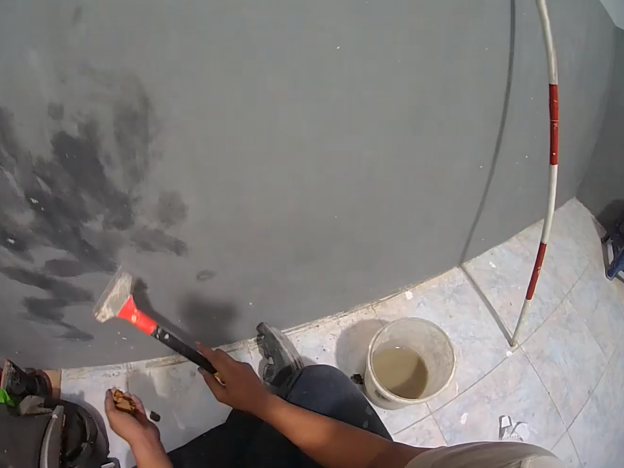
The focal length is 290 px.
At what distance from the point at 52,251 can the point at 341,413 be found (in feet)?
2.055

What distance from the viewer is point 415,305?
34.16 inches

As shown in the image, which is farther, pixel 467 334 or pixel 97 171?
pixel 467 334

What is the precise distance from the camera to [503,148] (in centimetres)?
64.7

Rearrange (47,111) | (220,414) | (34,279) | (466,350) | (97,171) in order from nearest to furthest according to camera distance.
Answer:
(47,111)
(97,171)
(34,279)
(220,414)
(466,350)

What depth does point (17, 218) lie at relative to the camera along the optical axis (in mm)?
314

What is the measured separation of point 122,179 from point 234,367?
1.195ft

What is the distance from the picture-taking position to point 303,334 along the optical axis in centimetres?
80.4

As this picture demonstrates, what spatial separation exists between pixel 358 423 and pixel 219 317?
0.415 metres

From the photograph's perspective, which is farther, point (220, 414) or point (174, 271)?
point (220, 414)

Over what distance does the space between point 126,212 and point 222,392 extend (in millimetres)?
354

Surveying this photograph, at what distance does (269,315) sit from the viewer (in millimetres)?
728

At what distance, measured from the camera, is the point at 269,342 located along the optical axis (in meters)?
0.677

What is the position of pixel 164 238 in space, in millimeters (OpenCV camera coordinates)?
(-261, 11, 467)

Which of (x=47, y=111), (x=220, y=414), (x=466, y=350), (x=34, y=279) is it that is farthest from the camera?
(x=466, y=350)

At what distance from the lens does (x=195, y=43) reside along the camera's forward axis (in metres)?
0.286

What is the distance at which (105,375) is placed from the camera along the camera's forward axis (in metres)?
0.654

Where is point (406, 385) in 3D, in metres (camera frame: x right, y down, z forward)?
(0.253, 0.386, 0.642)

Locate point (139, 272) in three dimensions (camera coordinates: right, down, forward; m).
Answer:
(-0.338, 0.082, 0.500)

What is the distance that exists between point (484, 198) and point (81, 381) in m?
1.371

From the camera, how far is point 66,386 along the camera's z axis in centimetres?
58.0

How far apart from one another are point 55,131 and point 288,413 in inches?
23.14

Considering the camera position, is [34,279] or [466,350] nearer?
[34,279]
